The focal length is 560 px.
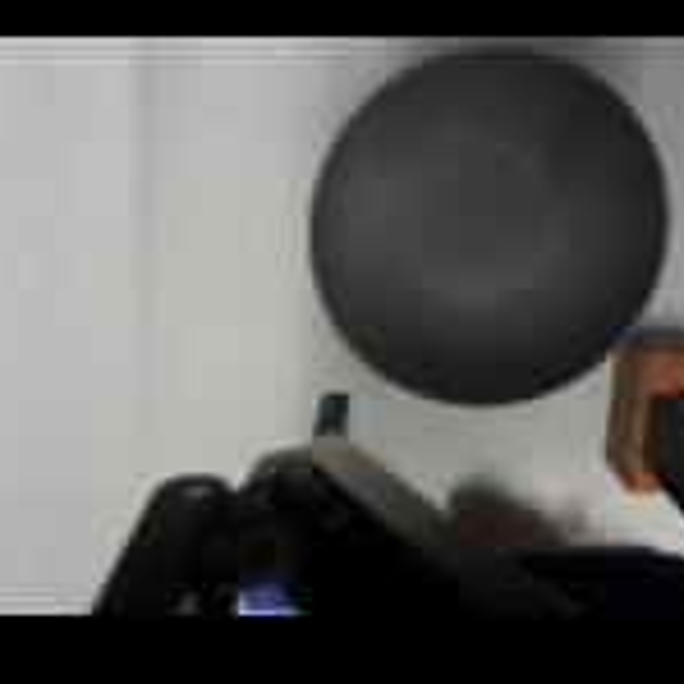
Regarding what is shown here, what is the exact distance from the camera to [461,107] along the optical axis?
11.64 inches

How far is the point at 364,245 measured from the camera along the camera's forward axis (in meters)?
0.317

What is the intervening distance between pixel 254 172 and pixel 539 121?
0.538 ft

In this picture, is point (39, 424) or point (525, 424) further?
point (39, 424)

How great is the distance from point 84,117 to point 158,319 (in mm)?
125

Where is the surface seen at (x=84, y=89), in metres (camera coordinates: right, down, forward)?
(-0.148, -0.147, 0.332)

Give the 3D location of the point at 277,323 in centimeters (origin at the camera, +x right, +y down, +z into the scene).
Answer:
(-4.0, -1.2, 35.5)

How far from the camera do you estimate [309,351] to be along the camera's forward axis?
1.172 ft

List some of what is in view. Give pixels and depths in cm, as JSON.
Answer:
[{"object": "bowl", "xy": [488, 227], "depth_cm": 32.1}]

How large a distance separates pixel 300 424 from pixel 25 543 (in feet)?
0.739

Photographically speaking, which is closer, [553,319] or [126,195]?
[553,319]

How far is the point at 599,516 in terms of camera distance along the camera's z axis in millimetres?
363

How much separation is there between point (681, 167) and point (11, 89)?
0.390m

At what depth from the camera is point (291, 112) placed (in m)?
0.321

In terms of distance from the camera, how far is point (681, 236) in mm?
310

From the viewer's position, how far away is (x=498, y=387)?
29.5 cm

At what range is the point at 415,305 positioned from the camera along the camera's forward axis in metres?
0.332
